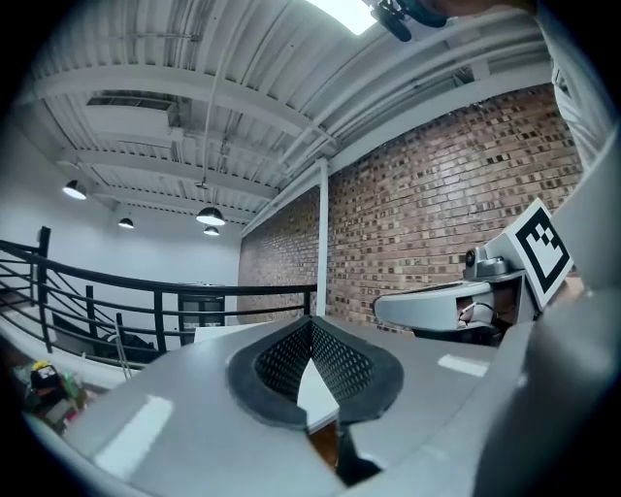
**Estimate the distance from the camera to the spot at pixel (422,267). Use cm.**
90 cm

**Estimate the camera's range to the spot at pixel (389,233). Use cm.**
114 cm

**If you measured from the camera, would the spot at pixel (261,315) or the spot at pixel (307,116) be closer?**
the spot at pixel (307,116)

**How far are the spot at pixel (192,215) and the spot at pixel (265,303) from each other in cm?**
488 cm

